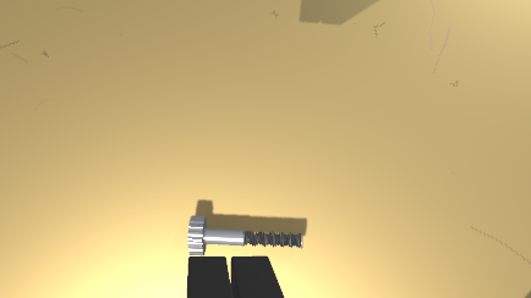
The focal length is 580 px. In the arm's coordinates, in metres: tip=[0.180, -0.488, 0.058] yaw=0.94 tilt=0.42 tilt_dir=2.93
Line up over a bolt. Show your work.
Bolt: at (233, 237)
Spot straight below the gripper: (256, 225)
Error right in the picture ~ -0.008 m
Error up in the picture ~ -0.004 m
Picture right, in the arm's axes = (cos(yaw), sin(yaw)) = (cos(0.94), sin(0.94)) = (0.590, 0.808)
Picture up, in the arm's axes = (-sin(yaw), cos(yaw)) = (-0.808, 0.590)
Move = error right * picture right + error up * picture up = -0.008 * (0.590, 0.808) + (-0.004) * (-0.808, 0.590) = (-0.001, -0.009) m
New position = tip + move = (0.180, -0.488) + (-0.001, -0.009) = (0.179, -0.497) m
Distance to move = sqrt((-0.001)**2 + (-0.009)**2) = 0.009 m
Lined up already (within 0.02 m)? 0.009 < 0.02, so yes
